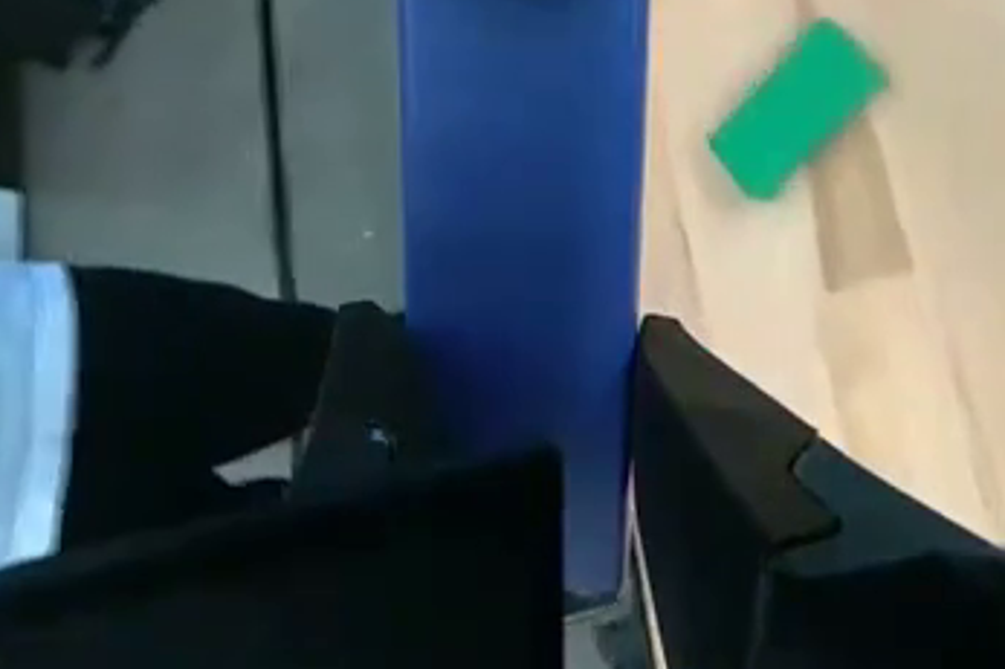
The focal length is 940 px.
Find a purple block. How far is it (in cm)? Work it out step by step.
Location: (525, 172)
Endpoints: (404, 251), (638, 251)
Apparent size = 638 − 404 = 234 px
Real size ≈ 2.4 cm
Distance = focal length × real size / apparent size = 940 × 2.4 / 234 = 9.6 cm
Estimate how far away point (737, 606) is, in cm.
6.7
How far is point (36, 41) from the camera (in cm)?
317.2
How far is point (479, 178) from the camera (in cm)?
9.6
